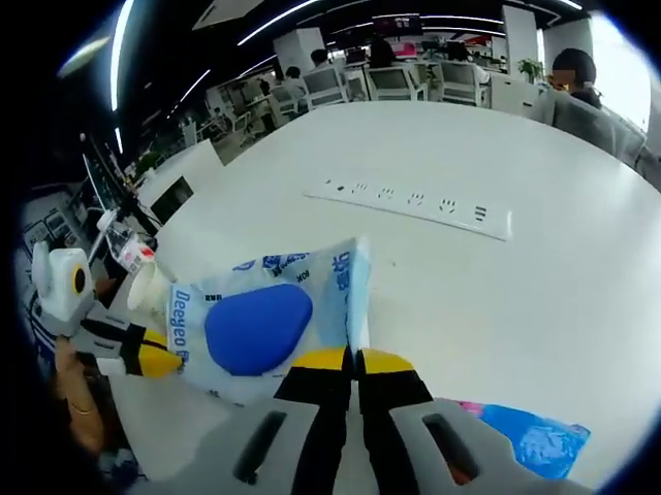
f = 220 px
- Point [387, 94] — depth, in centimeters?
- 191.8 cm
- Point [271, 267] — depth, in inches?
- 8.3 in
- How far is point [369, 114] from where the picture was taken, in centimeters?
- 56.1 cm
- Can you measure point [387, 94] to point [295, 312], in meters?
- 2.534 m
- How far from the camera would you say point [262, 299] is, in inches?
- 7.4 in
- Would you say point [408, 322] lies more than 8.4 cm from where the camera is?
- yes
